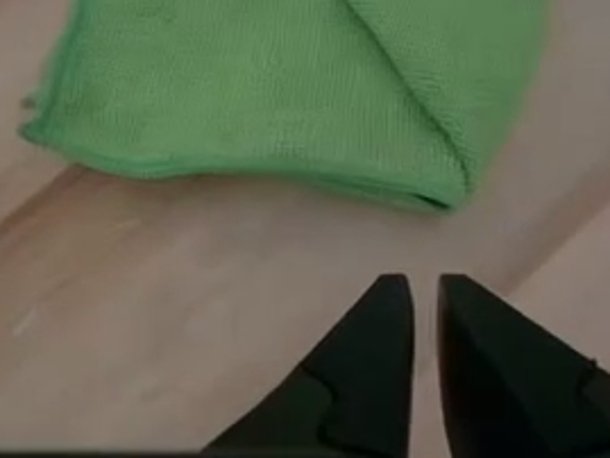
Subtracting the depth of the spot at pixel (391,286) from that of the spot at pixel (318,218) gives 16.8 cm.
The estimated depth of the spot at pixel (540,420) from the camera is 6.3 cm.
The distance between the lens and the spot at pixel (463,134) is 25.9 cm.
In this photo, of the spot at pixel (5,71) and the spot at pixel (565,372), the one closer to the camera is the spot at pixel (565,372).
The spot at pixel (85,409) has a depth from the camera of 26.1 cm.
